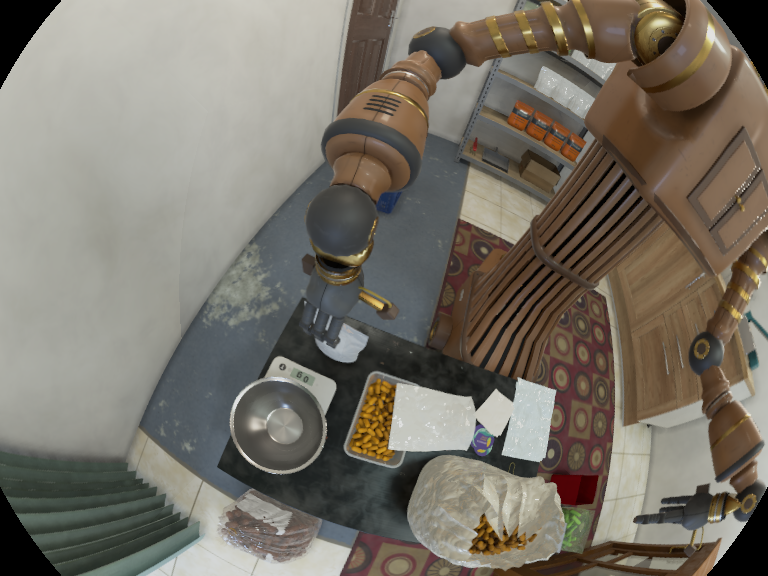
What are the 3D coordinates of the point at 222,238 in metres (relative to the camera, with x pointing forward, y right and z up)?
(0.943, -0.683, 0.209)

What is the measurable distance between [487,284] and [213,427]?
1126 mm

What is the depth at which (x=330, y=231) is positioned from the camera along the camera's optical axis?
233 millimetres

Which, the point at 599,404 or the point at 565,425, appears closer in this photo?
the point at 565,425

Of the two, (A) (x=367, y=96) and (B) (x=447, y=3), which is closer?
(A) (x=367, y=96)

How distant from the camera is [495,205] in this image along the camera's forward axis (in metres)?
1.70

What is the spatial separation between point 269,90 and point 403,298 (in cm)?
107.3

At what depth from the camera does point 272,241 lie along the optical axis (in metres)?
1.19

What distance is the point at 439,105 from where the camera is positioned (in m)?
1.89

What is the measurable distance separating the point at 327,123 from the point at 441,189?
0.87 meters

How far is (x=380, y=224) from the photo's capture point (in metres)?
1.37

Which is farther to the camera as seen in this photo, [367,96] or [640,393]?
[640,393]

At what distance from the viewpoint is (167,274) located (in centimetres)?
68.9

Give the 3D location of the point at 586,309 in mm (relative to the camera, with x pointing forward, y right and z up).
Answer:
(1370, 1352, -144)

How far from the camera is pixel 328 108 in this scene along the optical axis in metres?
1.27

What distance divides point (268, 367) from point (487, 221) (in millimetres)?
1524

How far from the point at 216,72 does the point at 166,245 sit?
58.2 cm

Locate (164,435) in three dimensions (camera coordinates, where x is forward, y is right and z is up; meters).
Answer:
(0.641, -0.856, -0.575)

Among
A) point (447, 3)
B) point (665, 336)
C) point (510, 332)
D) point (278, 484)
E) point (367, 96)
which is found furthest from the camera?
point (447, 3)

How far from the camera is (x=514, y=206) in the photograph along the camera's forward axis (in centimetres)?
176.3

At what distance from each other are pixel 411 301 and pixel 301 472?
2.751ft

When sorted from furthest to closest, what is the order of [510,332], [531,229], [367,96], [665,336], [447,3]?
1. [447,3]
2. [665,336]
3. [510,332]
4. [531,229]
5. [367,96]

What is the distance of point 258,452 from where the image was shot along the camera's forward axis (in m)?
0.43
